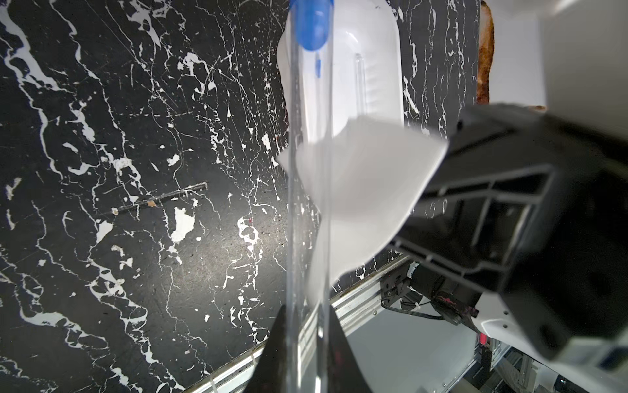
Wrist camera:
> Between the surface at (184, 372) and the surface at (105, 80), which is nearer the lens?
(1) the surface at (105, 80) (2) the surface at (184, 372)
(1) the surface at (105, 80)
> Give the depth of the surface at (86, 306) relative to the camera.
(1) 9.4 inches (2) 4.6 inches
(1) 9.4 inches
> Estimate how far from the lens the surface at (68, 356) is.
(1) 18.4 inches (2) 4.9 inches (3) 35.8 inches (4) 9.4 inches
(4) 9.4 inches
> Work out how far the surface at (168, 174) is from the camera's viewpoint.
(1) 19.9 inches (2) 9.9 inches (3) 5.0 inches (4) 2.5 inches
(2) 9.9 inches
